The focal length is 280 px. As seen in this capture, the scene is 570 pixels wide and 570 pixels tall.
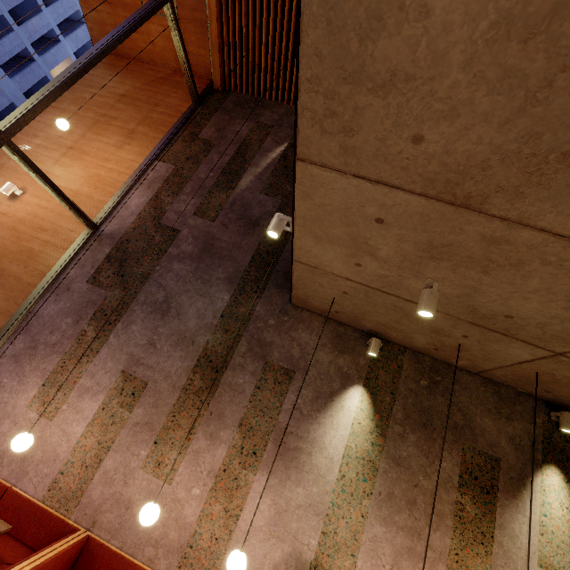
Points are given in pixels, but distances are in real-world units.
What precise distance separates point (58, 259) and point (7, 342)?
1.57 metres

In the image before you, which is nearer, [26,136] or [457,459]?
[457,459]

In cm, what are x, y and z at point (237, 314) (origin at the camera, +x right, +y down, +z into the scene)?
(-80, 50, 477)

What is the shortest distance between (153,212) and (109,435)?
12.9 ft

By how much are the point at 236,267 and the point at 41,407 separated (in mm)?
3568

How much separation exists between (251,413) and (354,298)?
7.30 ft

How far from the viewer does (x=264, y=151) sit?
6344mm

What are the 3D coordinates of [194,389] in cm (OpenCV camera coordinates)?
(-136, 157, 429)

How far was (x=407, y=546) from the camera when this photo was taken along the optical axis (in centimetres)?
351

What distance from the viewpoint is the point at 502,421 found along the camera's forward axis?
4070 mm

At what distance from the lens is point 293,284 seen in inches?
161

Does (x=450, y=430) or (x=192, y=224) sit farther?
(x=192, y=224)

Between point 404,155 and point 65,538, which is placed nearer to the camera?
point 404,155

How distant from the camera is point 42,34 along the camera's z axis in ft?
74.8

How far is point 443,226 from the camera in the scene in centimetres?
211

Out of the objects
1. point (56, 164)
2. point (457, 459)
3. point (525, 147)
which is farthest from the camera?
point (56, 164)

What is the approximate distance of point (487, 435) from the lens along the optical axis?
400cm

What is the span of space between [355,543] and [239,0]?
382 inches

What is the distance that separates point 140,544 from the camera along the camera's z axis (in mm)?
3537

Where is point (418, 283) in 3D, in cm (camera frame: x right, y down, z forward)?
(134, -1, 287)

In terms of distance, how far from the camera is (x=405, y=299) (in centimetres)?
323

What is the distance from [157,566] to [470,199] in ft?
16.7

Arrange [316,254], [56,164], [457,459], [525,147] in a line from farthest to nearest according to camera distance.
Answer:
[56,164]
[457,459]
[316,254]
[525,147]
